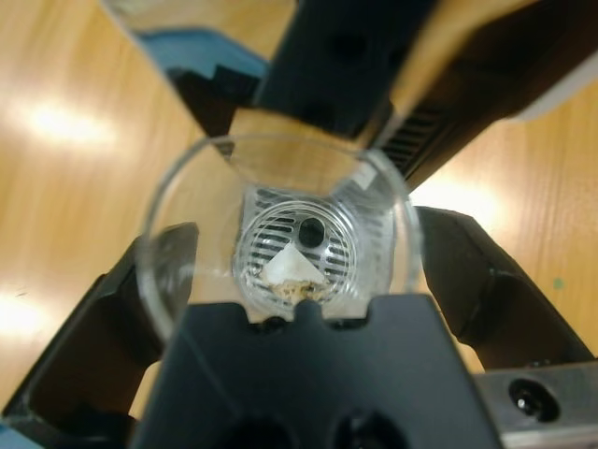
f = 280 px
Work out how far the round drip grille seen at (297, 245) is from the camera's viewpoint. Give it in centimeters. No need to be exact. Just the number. 15
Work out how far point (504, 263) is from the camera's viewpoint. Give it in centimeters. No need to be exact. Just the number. 8
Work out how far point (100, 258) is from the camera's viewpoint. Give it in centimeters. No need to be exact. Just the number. 18
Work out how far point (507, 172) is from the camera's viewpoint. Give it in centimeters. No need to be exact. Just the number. 18
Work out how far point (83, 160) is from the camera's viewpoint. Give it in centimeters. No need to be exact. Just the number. 19
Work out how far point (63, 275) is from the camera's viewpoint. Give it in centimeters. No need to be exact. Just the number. 18
